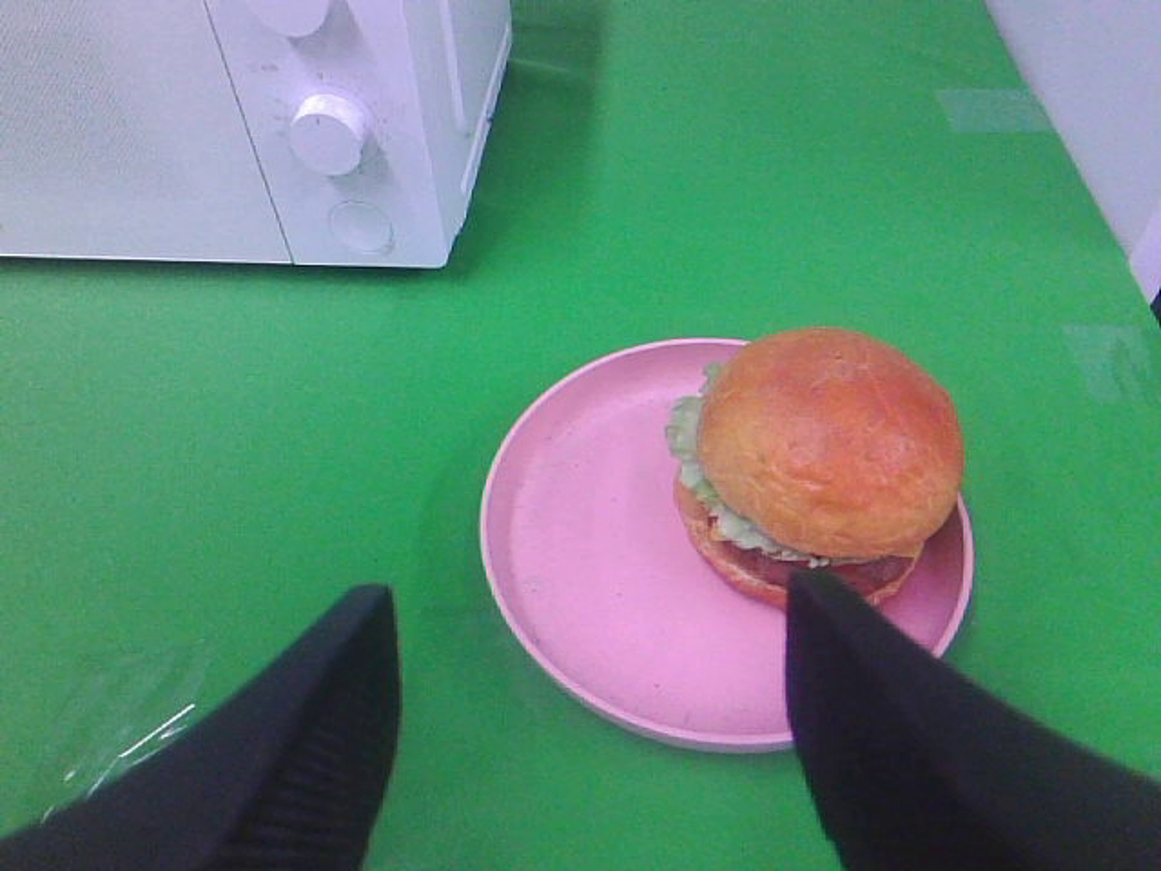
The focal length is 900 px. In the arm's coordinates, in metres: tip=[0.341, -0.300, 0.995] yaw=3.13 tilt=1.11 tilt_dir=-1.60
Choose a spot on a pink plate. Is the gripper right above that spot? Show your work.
Pink plate: at (581, 547)
Spot straight below the gripper: below the image
Error right in the image ~ 0.013 m
Error up in the image ~ 0.175 m
Image right, in the arm's axes = (cos(yaw), sin(yaw)) = (cos(3.13), sin(3.13)) = (-1.000, 0.012)
Image up, in the arm's axes = (-sin(yaw), cos(yaw)) = (-0.012, -1.000)
Move = error right * image right + error up * image up = 0.013 * (-1.000, 0.012) + 0.175 * (-0.012, -1.000) = (-0.015, -0.175) m
Target = tip + move = (0.341, -0.300) + (-0.015, -0.175) = (0.326, -0.475) m
Length of the move = sqrt((-0.015)**2 + (-0.175)**2) = 0.176 m
Lined up (within 0.02 m)? 0.176 >= 0.02, so no
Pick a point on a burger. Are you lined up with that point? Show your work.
Burger: at (824, 454)
Spot straight below the gripper: below the image
Error right in the image ~ 0.095 m
Error up in the image ~ 0.146 m
Image right, in the arm's axes = (cos(yaw), sin(yaw)) = (cos(3.13), sin(3.13)) = (-1.000, 0.012)
Image up, in the arm's axes = (-sin(yaw), cos(yaw)) = (-0.012, -1.000)
Move = error right * image right + error up * image up = 0.095 * (-1.000, 0.012) + 0.146 * (-0.012, -1.000) = (-0.097, -0.145) m
Target = tip + move = (0.341, -0.300) + (-0.097, -0.145) = (0.244, -0.445) m
Length of the move = sqrt((-0.097)**2 + (-0.145)**2) = 0.174 m
Lined up (within 0.02 m)? 0.174 >= 0.02, so no
